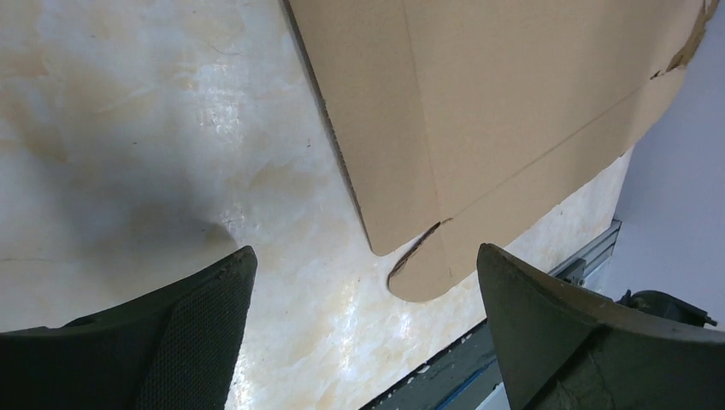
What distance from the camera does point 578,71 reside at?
12.35 inches

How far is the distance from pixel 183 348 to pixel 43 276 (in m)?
0.062

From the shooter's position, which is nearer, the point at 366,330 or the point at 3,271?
the point at 3,271

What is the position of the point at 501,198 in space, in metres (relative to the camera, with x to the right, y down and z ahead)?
(0.110, -0.005, 0.306)

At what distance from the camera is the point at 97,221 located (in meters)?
0.119

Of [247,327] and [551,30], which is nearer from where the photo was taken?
[247,327]

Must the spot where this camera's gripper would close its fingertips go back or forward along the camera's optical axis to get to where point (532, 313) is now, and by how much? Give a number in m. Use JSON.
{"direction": "back", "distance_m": 0.050}

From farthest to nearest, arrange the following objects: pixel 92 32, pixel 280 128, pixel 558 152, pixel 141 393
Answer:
pixel 558 152
pixel 280 128
pixel 92 32
pixel 141 393

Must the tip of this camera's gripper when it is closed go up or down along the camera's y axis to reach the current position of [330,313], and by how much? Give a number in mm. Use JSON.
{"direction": "down", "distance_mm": 43}

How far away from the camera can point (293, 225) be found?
174 mm

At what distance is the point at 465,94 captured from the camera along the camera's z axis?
22.7cm

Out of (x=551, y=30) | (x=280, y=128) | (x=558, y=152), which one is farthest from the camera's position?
(x=558, y=152)

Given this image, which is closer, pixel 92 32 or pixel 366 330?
pixel 92 32

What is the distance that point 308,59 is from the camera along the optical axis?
6.10 inches

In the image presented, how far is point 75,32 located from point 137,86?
1.9 cm

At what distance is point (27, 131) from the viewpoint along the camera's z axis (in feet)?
0.333

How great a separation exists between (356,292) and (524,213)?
20.9 cm

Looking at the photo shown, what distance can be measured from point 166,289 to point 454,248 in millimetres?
210

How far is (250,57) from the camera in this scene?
0.453 ft

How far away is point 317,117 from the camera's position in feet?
0.546

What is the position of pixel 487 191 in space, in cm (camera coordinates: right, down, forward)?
(9.2, -1.0, 28.7)

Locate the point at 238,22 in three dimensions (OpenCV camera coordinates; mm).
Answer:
(-47, -65, 132)

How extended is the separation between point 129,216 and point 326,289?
106mm

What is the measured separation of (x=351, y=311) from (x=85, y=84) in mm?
169

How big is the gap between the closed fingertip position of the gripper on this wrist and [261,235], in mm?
50

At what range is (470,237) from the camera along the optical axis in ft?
0.947

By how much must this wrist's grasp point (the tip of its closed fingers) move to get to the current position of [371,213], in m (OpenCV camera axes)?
(0.002, -0.014, 0.057)
